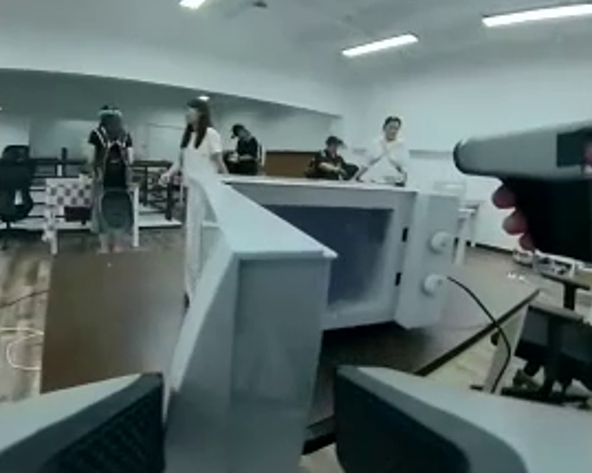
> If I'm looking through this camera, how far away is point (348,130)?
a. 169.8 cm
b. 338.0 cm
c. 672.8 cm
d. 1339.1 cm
c
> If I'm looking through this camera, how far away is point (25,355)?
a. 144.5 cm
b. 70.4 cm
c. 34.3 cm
a
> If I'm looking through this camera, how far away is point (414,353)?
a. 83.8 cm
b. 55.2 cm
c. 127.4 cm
b
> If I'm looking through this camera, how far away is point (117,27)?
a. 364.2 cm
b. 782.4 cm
a
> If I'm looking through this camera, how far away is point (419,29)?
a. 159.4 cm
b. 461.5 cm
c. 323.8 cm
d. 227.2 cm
b
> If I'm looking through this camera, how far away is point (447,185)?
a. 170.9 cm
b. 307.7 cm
b
